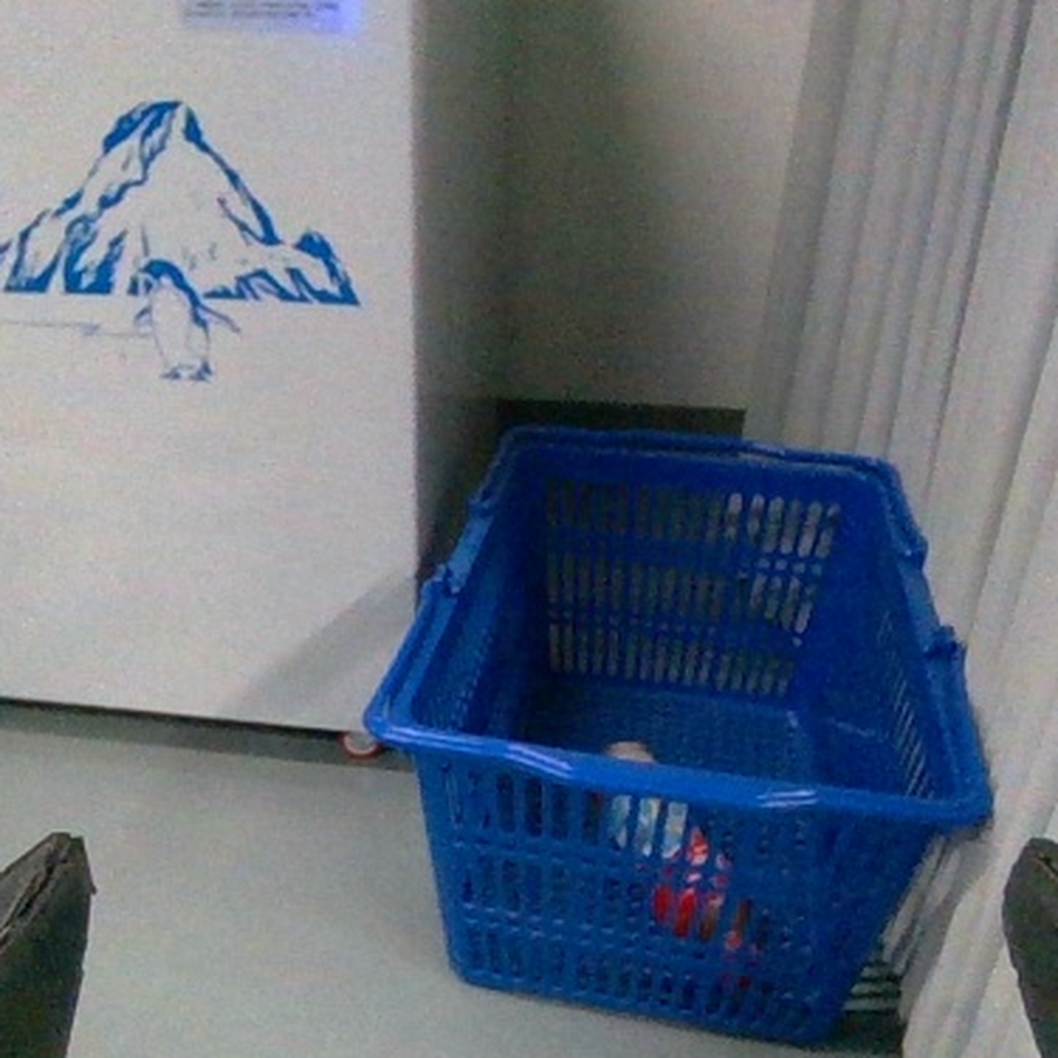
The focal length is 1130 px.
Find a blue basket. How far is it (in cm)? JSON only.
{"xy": [531, 912], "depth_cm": 72.5}
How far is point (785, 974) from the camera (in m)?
0.70
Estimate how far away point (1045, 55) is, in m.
0.57
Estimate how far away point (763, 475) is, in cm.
92.1
